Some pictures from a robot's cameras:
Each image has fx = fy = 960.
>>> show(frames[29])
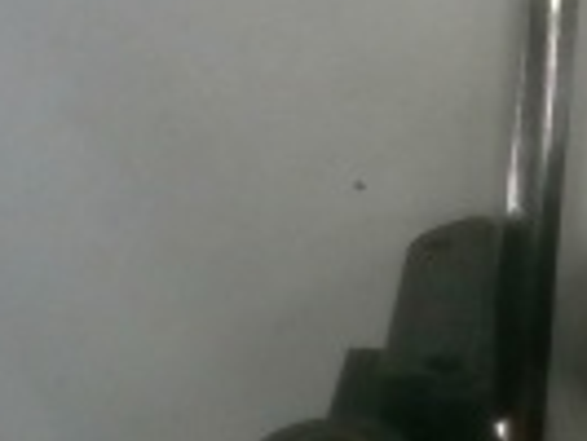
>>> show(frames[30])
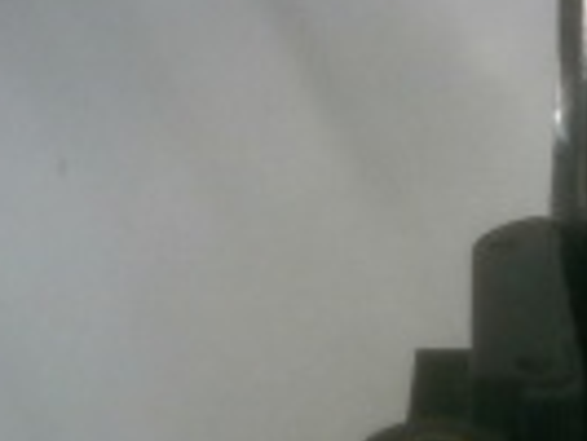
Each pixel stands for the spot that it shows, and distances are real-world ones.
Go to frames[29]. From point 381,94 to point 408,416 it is 4.8 centimeters.
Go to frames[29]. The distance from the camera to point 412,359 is 7.0 centimeters.
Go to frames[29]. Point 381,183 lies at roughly 10.8 centimeters from the camera.
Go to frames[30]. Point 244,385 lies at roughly 21.3 centimeters from the camera.
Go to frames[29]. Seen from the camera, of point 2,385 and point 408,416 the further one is point 2,385.
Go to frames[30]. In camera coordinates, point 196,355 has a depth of 21.8 centimeters.
